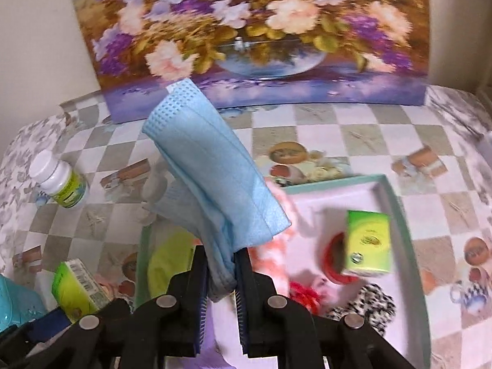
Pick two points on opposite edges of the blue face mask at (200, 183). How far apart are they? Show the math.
Actual span ≈ 7.7 cm
Endpoints: (151, 112), (245, 247)
Span in pixels = √((245 - 151)² + (247 - 112)²) = 165 px
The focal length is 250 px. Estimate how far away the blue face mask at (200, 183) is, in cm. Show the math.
Depth = focal length × actual span / span in pixels = 250 × 7.7 / 165 = 11.7 cm
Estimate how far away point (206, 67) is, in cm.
36.4
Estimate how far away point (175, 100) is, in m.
0.107
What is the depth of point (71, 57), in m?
0.456
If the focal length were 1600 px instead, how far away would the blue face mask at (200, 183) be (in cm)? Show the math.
Depth = focal length × actual span / span in pixels = 1600 × 7.7 / 165 = 74.7 cm
